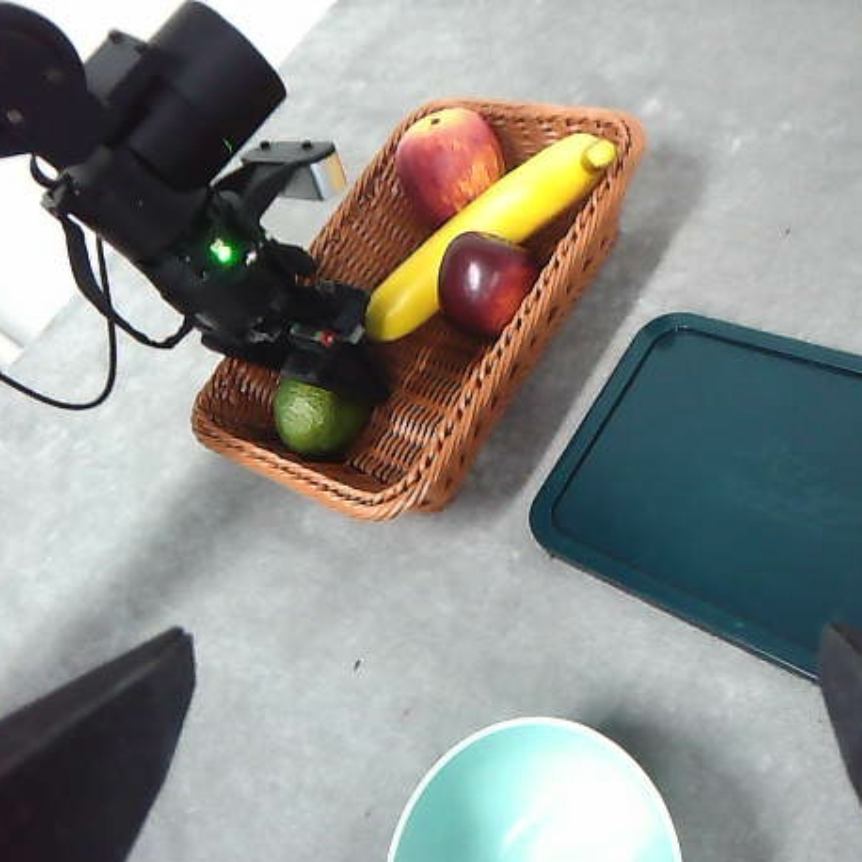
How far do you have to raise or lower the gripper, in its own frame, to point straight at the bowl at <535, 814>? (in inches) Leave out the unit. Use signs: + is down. +8.7
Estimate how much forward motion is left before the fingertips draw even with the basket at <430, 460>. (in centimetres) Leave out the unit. 30.3
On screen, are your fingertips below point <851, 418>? yes
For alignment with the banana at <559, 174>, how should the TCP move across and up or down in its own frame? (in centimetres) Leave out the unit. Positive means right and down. [+3.2, -4.2]
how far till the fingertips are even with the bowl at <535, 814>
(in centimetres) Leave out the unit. 19.6
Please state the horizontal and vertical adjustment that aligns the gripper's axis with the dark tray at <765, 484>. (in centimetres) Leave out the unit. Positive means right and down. [+12.9, +9.8]
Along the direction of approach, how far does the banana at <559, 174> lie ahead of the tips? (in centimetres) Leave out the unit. 42.2
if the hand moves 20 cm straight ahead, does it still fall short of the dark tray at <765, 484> yes
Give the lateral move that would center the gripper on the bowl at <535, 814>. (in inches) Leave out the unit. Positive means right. +0.5
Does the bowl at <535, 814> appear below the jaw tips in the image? yes
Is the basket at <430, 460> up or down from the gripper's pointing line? down
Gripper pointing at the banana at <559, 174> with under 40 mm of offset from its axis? no
